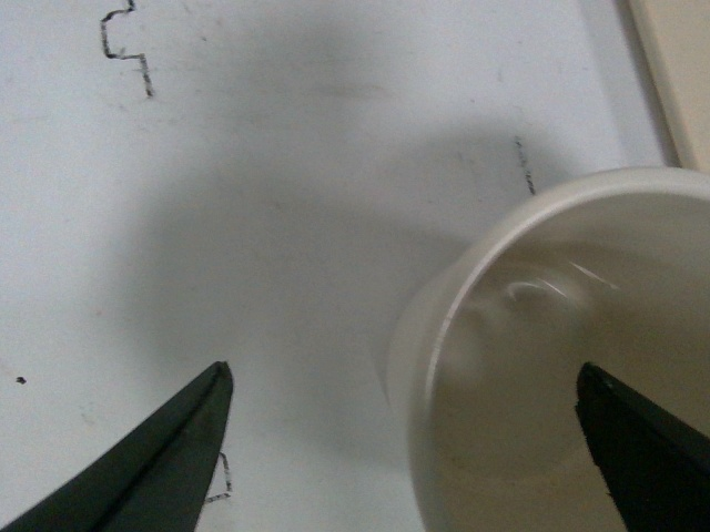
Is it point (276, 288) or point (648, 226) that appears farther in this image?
point (276, 288)

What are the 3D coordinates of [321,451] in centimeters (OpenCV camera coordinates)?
(-1.2, 6.3, 15.4)

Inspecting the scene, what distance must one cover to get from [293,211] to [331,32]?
7.5cm

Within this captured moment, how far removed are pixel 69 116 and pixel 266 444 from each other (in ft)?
0.466

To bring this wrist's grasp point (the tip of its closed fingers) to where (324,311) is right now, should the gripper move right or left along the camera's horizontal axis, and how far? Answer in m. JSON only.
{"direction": "left", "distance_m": 0.020}

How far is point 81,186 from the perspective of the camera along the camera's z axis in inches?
6.38

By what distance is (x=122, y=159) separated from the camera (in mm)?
164

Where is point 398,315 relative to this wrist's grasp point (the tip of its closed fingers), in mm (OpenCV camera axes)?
(7, -6, 60)

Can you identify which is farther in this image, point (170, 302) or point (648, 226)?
point (170, 302)

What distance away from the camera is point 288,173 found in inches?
6.55

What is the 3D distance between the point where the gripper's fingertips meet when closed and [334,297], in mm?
63

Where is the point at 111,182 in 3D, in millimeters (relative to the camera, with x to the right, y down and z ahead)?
(-90, -33, 163)

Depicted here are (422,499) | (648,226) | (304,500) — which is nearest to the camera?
(422,499)

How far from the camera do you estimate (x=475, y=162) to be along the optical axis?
170 millimetres

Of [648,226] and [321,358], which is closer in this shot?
[648,226]

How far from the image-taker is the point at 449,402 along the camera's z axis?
0.513ft

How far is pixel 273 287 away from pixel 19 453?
0.336ft

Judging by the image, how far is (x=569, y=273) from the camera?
0.159m

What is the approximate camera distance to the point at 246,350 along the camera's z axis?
157 mm

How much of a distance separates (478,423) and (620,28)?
0.555 feet

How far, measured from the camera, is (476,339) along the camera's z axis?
16.0 centimetres

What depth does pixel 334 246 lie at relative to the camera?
0.163 metres

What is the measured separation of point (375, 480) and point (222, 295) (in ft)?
0.277

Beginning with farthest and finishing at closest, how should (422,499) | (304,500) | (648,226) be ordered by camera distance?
(304,500)
(648,226)
(422,499)

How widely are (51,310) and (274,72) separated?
0.395ft

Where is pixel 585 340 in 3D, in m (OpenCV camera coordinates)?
(0.085, 0.025, 0.162)

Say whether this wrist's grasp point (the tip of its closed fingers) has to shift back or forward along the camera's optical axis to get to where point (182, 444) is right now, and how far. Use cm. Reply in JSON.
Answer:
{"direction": "back", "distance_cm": 2.5}
